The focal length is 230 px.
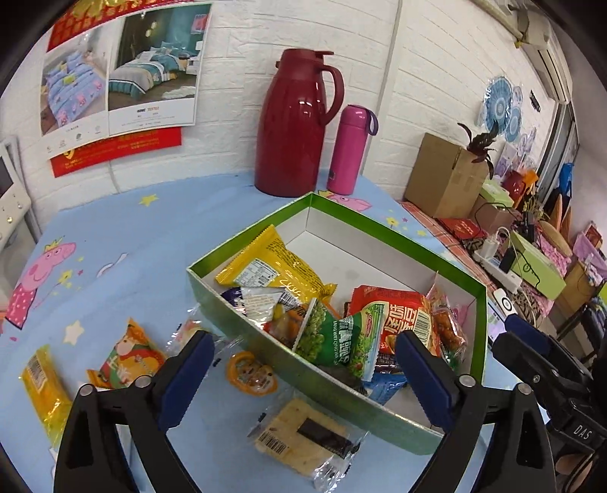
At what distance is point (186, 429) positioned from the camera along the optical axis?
148 millimetres

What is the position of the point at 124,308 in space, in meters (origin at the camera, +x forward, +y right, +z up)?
(0.219, -0.218, -0.051)

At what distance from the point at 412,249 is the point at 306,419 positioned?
0.765 feet

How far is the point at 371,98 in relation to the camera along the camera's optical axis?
471mm

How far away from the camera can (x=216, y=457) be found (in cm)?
13.6

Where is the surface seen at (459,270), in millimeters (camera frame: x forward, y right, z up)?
(251, 196, -5)

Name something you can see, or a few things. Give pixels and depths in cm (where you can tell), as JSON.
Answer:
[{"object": "yellow packet", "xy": [273, 266], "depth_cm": 23.9}, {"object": "wrapped cracker", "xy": [304, 441], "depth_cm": 15.1}, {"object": "green pea packet", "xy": [333, 338], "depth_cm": 16.1}, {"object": "small round orange snack", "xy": [250, 373], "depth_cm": 18.5}, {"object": "long yellow bar", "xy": [41, 387]}, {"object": "orange packet", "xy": [129, 356], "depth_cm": 16.2}]

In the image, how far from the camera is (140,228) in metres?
0.325

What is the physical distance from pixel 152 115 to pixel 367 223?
17.91 inches

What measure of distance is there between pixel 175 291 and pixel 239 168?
1.191 feet

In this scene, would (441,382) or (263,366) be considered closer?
(441,382)

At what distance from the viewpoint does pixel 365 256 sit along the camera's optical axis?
0.327 m

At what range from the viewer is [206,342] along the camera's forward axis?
10.0 centimetres

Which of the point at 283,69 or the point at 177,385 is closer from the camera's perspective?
the point at 177,385

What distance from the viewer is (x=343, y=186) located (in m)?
0.481

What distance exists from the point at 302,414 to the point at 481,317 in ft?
0.731

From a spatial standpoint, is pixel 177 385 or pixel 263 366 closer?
pixel 177 385

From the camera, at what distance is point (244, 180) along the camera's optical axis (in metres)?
0.482
